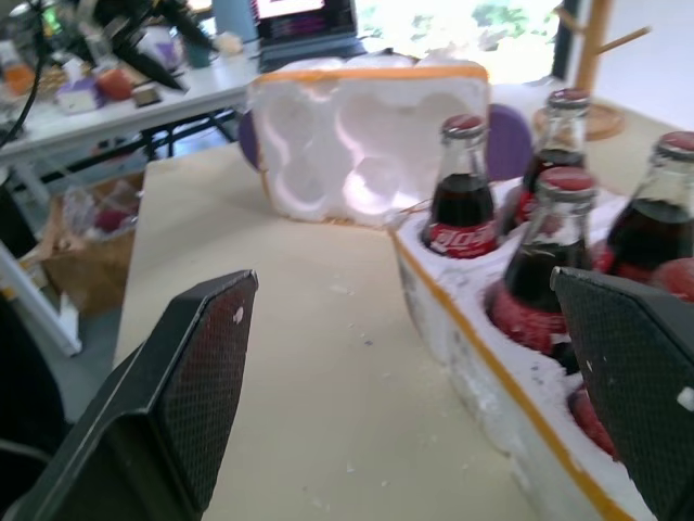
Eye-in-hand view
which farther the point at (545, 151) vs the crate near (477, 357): The point at (545, 151).
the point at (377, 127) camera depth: 440 mm.
